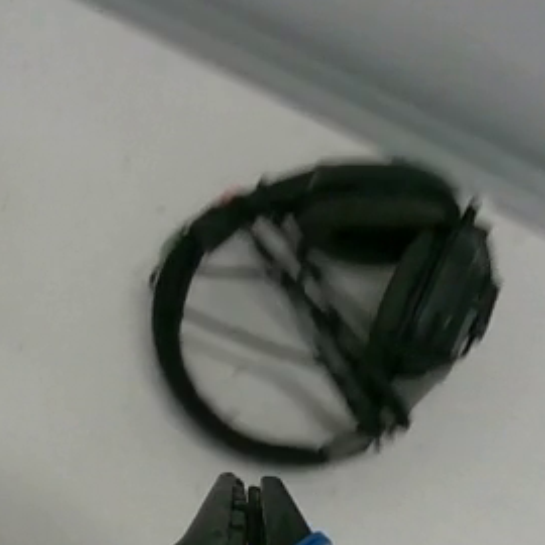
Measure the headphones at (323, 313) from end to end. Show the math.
Actual size ≈ 18.1 cm
Opposite edges: (159, 359), (491, 267)
Apparent size = sqrt((491 - 159)^2 + (359 - 267)^2) = 345 px
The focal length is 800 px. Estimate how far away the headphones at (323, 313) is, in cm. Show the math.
Depth = focal length * actual size / apparent size = 800 * 18.1 / 345 = 42.0 cm
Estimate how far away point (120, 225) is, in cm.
49.0
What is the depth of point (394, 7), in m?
0.513
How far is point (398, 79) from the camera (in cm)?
55.3
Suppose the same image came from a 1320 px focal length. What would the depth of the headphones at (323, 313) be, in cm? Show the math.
Depth = focal length * actual size / apparent size = 1320 * 18.1 / 345 = 69.3 cm
